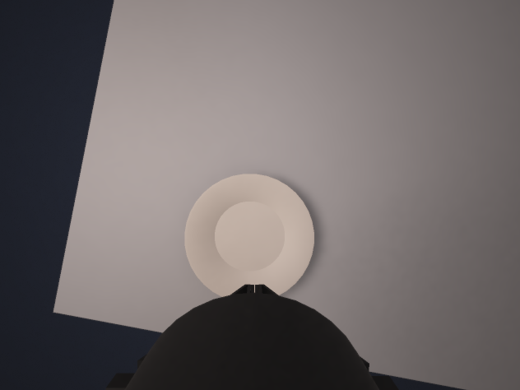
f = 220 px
* **claw tip to the plate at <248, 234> distance (centimeters):** 15.0
* **the spot at <485, 277> vs the spot at <81, 316> closer to fingers:** spot at <81, 316>
* **lateral gap from the fingertips to the spot at <470, 276> (centimeters):** 29.6 right
* **forward gap from the jaw tips along the gripper's axis to the spot at <470, 276> (centimeters):** 16.0
